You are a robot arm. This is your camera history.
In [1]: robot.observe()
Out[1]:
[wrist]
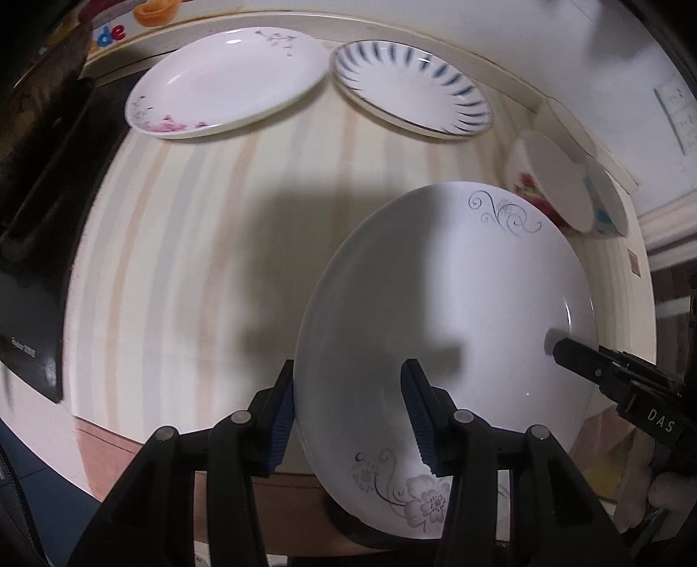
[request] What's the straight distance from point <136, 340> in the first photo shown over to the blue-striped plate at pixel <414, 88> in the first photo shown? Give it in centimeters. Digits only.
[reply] 39.8
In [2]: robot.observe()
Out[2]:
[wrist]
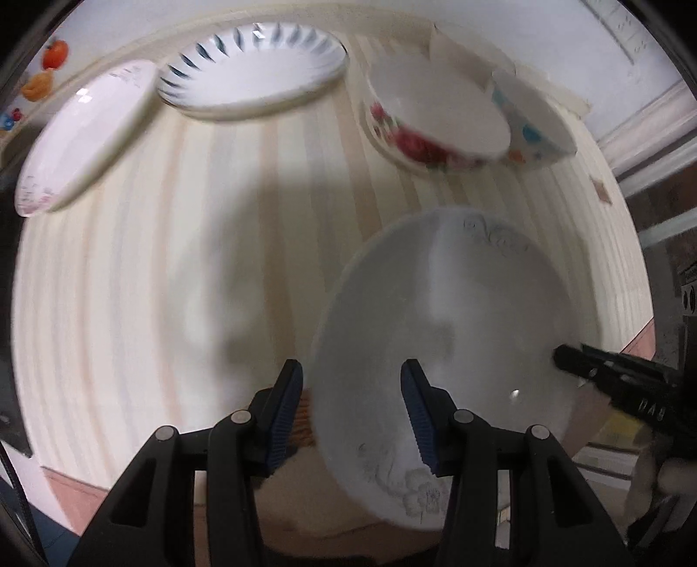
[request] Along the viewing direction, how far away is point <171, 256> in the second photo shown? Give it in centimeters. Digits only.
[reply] 15.0
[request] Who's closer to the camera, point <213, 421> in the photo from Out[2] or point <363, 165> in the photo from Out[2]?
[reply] point <213, 421> in the photo from Out[2]
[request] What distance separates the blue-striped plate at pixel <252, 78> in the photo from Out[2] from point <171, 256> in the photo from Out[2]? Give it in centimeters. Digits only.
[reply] 19.8
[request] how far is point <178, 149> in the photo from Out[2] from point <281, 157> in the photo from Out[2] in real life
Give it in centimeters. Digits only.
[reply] 9.3
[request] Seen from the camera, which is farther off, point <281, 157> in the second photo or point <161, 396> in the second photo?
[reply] point <281, 157> in the second photo
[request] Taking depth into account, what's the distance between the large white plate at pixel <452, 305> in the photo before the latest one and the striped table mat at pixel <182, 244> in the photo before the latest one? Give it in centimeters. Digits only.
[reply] 19.4
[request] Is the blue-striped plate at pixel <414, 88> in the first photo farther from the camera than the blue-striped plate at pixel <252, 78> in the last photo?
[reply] yes
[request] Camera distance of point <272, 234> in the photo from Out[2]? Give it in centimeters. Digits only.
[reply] 16.7
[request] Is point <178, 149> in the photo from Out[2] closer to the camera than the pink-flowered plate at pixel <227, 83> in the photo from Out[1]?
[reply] yes
